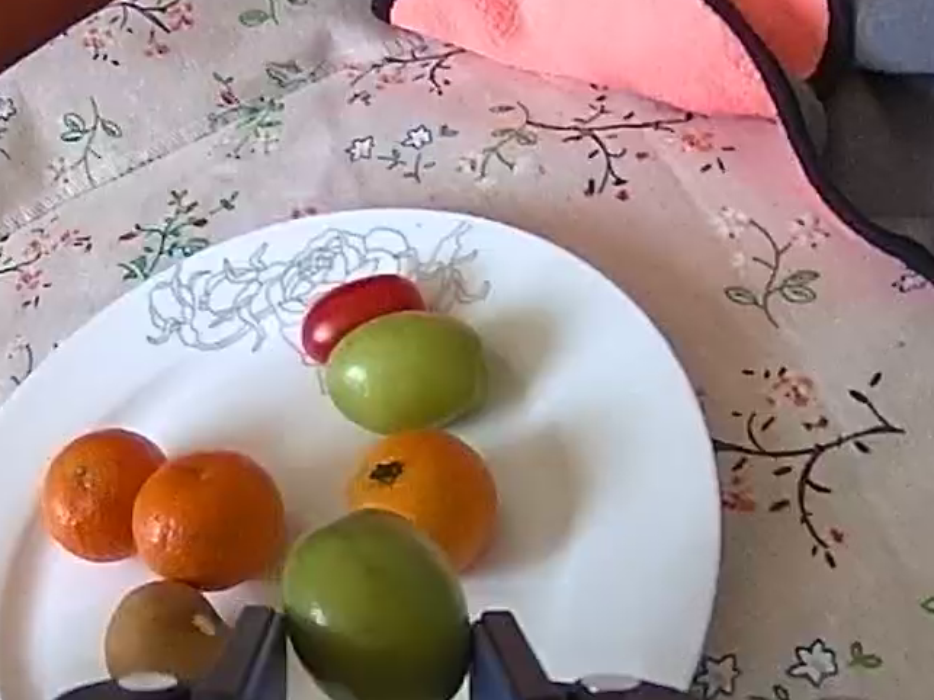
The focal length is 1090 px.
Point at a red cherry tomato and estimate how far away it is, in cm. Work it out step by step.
Location: (366, 299)
Endpoints: (301, 339), (410, 281)
Span in the image = sqrt((410 - 301)**2 + (339 - 281)**2) = 123 px
Physical span ~ 3.1 cm
Depth = focal length * physical span / span in the image = 1090 * 3.1 / 123 = 27.5 cm
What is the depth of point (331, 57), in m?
0.38
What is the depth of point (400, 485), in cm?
22.1
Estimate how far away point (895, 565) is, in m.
0.20
